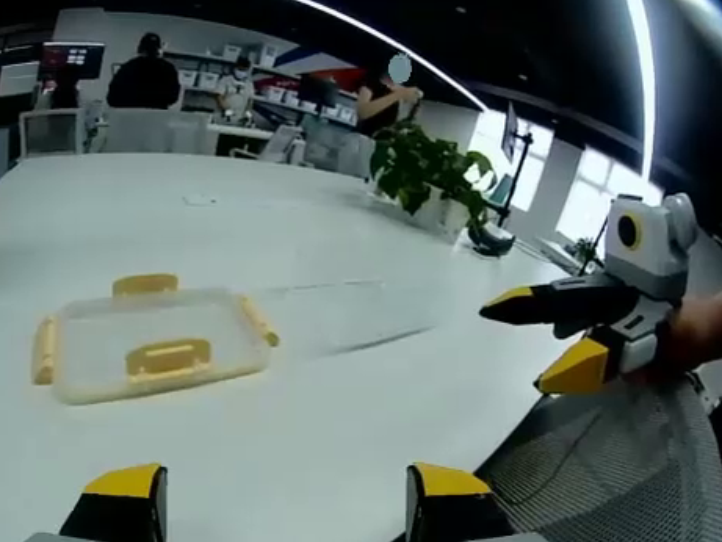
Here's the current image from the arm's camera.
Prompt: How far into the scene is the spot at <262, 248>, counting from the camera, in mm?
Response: 451

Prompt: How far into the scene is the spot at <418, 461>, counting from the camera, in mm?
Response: 211

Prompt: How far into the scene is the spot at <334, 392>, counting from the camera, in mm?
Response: 248

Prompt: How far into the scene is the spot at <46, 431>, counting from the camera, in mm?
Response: 110

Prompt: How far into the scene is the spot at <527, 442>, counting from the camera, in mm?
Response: 276

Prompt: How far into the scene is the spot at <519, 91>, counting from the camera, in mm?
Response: 4399

